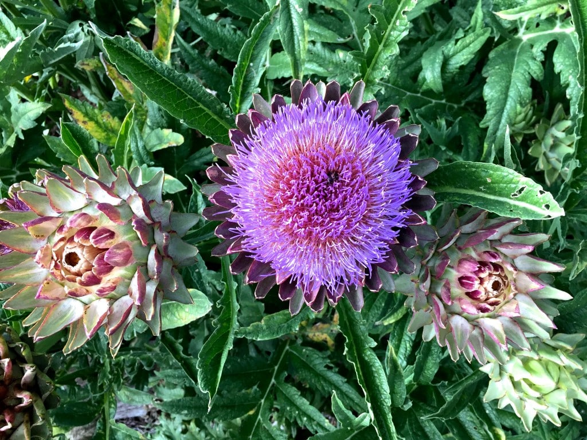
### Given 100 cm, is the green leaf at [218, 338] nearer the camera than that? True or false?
True

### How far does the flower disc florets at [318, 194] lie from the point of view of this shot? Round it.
47 cm

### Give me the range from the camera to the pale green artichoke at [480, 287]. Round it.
46 cm

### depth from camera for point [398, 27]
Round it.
50 cm

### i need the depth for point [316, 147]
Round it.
48 cm

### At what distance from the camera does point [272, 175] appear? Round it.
48 cm

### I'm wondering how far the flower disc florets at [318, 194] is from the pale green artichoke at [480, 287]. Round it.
12 cm

